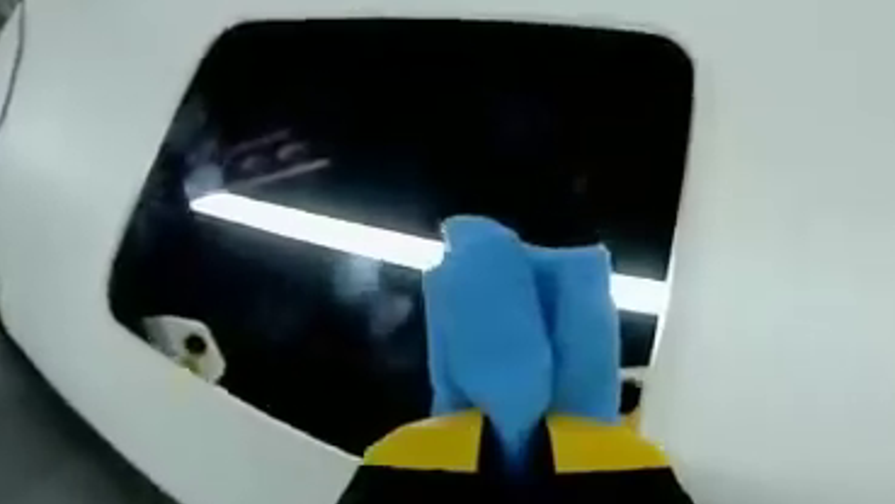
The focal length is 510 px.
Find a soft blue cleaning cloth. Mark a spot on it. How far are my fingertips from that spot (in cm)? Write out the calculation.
Where the fingertips would meet: pixel (531, 395), depth: about 12.8 cm
Soft blue cleaning cloth: pixel (522, 318), depth: about 10.8 cm
Ahead = object depth - fingertip depth = 10.8 - 12.8 = -2.0 cm
Right of the fingertips: about -0.4 cm
Down from the fingertips: about -2.7 cm
Straight-line distance = sqrt(ahead^2 + right^2 + down^2) = sqrt((-2.0)^2 + (-0.4)^2 + (-2.7)^2) = 3.4 cm
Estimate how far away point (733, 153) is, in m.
0.148
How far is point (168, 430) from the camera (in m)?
0.155
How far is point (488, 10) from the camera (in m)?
0.196
